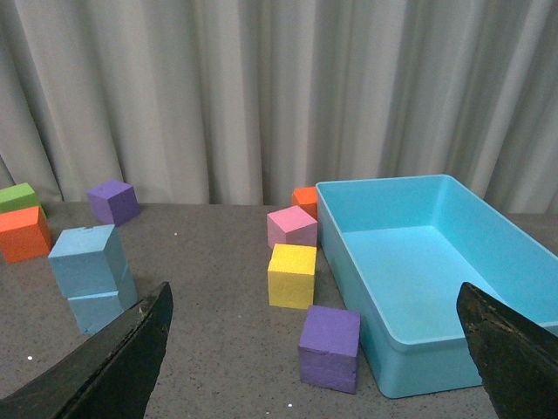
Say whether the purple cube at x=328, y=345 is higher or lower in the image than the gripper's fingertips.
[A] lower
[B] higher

[A]

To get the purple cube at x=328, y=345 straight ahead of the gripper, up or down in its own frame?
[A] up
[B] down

[B]

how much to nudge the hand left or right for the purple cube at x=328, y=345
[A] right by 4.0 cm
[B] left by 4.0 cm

[A]

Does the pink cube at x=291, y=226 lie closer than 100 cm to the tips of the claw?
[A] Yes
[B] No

[A]

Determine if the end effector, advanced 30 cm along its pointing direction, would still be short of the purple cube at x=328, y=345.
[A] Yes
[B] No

[B]

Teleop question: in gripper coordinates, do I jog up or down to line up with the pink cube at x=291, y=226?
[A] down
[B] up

[A]

